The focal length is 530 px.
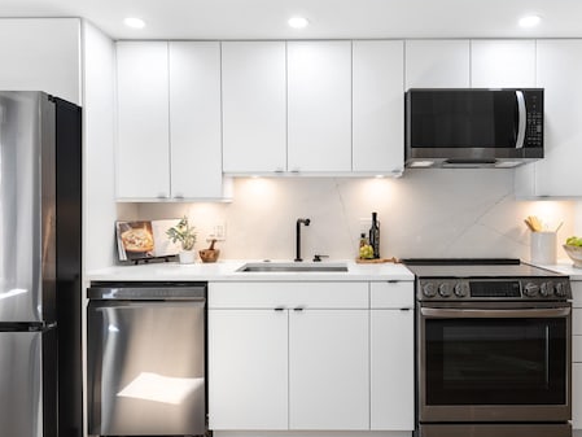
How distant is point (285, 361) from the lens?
2.75 m

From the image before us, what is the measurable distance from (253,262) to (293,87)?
112 centimetres

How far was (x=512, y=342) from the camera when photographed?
8.45 ft

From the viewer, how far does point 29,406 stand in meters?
2.48

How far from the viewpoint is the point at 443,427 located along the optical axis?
102 inches

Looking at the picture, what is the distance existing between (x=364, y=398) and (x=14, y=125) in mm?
2124

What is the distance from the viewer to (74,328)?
276 centimetres

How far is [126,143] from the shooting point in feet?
10.4

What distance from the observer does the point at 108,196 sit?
3.11 meters

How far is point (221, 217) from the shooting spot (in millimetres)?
3482

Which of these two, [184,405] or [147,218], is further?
[147,218]

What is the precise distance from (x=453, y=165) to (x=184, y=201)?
64.8 inches

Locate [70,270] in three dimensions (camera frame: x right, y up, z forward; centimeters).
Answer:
(-110, -26, 272)

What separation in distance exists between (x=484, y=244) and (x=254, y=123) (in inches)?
64.9

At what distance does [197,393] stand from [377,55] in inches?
83.6

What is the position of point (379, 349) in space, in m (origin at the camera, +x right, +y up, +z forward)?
(0.46, -0.68, 2.71)

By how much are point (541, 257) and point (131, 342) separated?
2.39m

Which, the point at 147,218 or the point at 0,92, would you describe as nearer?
the point at 0,92

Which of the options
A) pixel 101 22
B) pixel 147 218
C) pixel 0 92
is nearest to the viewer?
pixel 0 92

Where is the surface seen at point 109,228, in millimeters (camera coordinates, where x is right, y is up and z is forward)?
(-1042, -61, 3122)

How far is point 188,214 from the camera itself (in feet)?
11.5

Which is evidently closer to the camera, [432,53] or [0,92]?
[0,92]

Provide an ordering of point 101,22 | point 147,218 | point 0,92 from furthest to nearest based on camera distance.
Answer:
point 147,218 > point 101,22 > point 0,92
